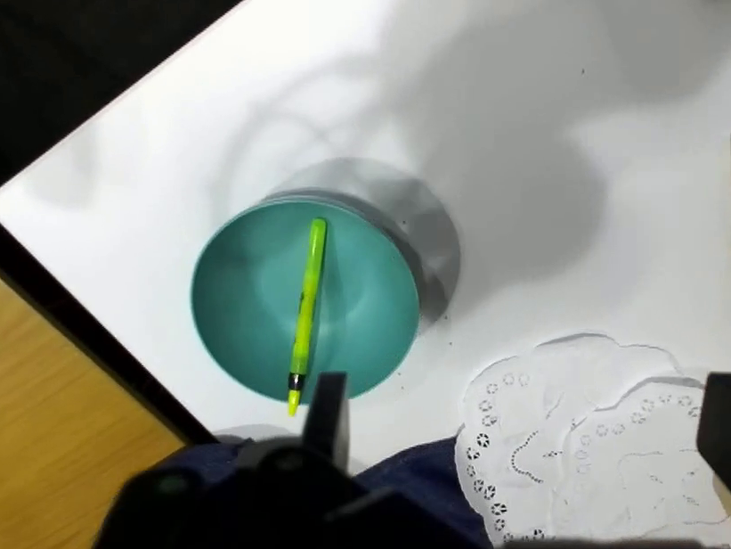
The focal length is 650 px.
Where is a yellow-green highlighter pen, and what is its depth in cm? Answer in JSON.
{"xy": [305, 322], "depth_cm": 52.5}
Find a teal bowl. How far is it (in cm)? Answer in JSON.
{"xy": [249, 266], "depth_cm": 54.0}
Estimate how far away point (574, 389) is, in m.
0.619
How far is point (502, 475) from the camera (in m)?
0.660
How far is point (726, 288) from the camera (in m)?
0.584
